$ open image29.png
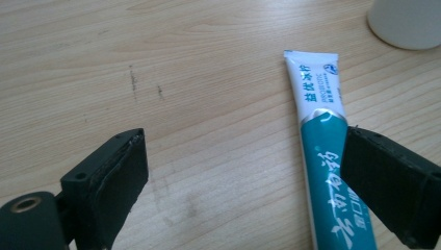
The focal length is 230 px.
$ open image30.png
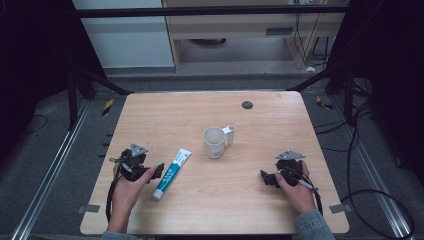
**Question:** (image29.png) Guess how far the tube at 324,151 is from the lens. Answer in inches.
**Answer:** Close to 5.6 inches.

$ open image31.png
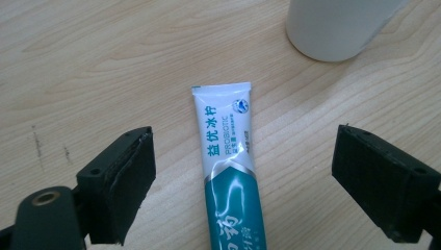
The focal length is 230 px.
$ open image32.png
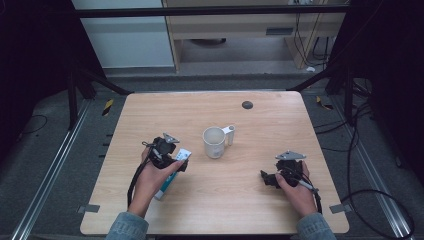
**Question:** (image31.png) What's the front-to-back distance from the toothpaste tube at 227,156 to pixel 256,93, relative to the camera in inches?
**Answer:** Roughly 1.3 inches.

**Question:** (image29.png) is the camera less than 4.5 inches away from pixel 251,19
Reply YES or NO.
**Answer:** NO

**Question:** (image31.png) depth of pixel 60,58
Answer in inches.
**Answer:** About 8.2 inches from the camera.

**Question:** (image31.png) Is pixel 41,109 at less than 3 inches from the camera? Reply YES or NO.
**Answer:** NO

